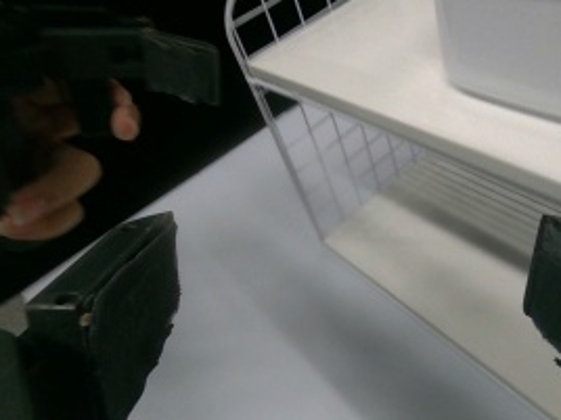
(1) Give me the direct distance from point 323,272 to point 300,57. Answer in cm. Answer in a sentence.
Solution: Between point 323,272 and point 300,57, the distance is 20.3 centimetres.
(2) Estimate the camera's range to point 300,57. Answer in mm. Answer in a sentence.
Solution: The depth of point 300,57 is 295 millimetres.
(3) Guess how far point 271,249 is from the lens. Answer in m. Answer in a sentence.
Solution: Relative to the camera, point 271,249 sits at a depth of 0.466 metres.
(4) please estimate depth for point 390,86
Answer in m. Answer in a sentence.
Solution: The depth of point 390,86 is 0.238 metres.
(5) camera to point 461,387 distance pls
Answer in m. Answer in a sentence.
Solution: The distance between the lens and point 461,387 is 0.306 metres.
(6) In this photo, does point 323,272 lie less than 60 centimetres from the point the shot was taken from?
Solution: yes
